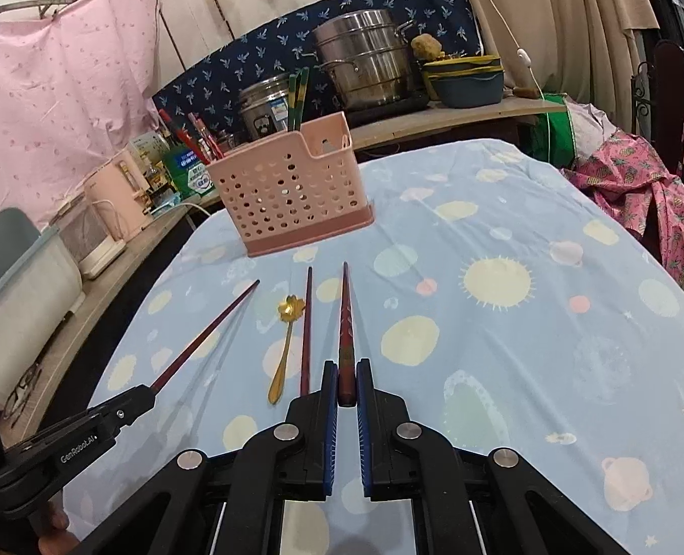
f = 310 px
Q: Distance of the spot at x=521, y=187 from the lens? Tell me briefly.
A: The spot at x=521, y=187 sits 35.5 cm from the camera.
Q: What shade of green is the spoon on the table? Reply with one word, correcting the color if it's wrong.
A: Gold
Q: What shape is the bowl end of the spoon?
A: It is shaped like a flower.
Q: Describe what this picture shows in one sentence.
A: A black gripper holds a dark red stick over a cloth-covered table with a spoon, more sticks and a holder on it, and cookware on a shelf behind.
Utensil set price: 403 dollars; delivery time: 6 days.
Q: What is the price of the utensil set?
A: The utensil set costs 403 dollars.
